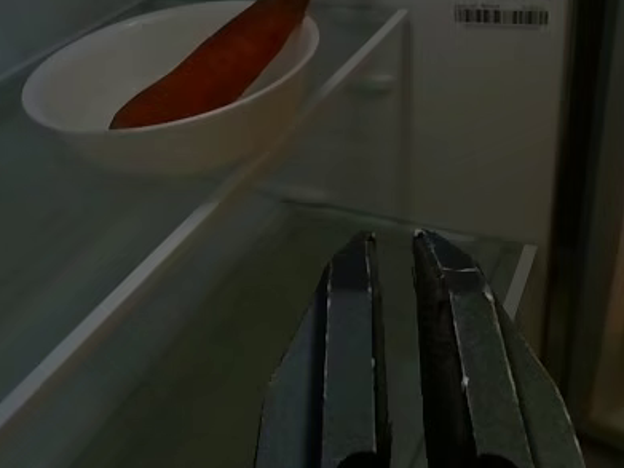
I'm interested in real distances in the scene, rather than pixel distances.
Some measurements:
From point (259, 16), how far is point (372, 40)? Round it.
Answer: My estimate is 11 centimeters.
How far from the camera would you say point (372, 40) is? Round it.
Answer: I'd say 41 centimeters.
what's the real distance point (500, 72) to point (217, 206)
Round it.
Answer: Close to 26 centimeters.
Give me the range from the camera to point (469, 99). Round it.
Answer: The camera is 47 centimeters from point (469, 99).
